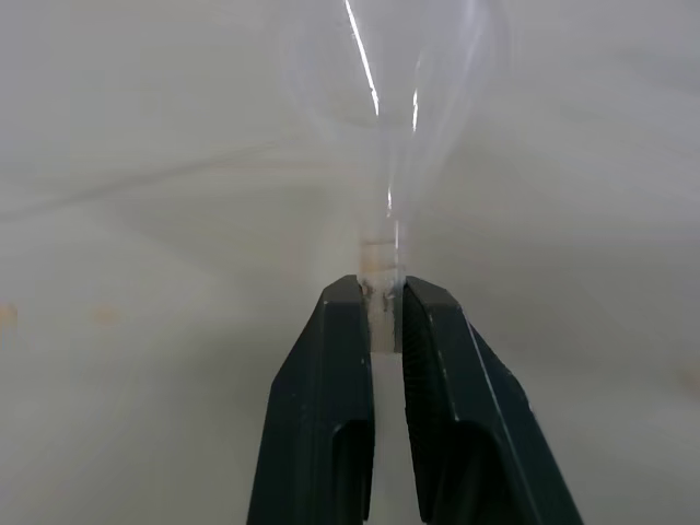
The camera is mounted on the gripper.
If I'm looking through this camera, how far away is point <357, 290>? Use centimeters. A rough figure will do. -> Around 8 cm
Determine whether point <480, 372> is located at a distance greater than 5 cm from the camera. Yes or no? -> Yes
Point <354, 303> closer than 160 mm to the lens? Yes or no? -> Yes
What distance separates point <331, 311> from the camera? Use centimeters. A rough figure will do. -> Around 7 cm
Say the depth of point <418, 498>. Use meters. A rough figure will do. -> Around 0.07 m
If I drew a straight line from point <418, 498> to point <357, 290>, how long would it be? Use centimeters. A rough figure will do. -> Around 4 cm
